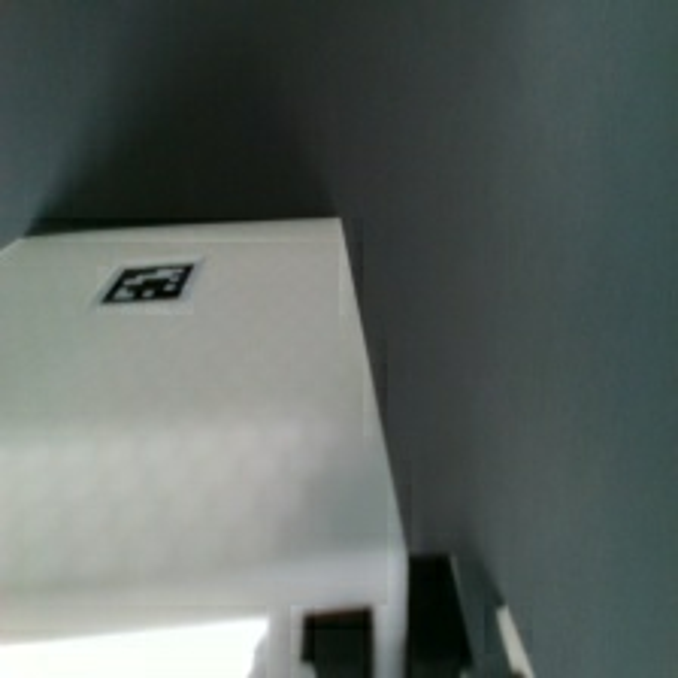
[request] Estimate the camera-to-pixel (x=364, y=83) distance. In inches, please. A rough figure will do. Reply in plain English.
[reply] Roughly 7 inches.
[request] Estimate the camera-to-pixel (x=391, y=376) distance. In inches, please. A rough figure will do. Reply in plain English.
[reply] Roughly 8 inches.
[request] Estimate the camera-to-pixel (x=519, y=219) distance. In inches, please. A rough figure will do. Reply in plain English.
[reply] Roughly 7 inches.
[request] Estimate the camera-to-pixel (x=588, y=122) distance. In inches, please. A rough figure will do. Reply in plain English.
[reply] Roughly 7 inches.
